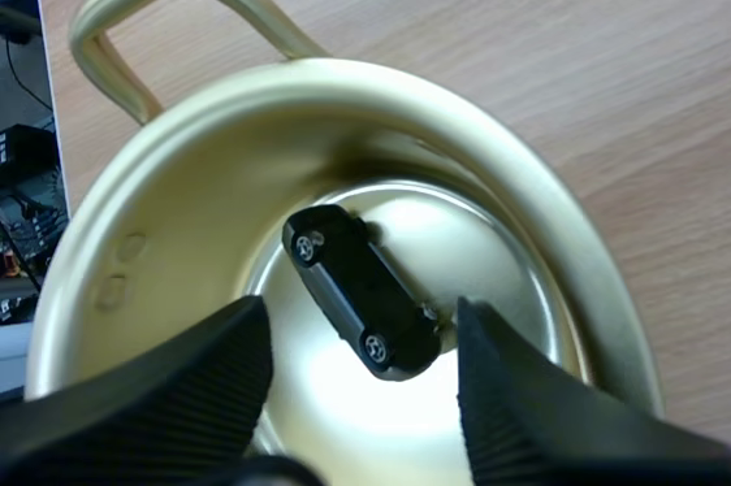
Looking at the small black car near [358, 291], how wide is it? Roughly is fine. Maybe 3 centimetres.
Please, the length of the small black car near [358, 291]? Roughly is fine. About 6 centimetres, I think.
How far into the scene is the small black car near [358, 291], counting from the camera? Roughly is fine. It's about 15 centimetres away.
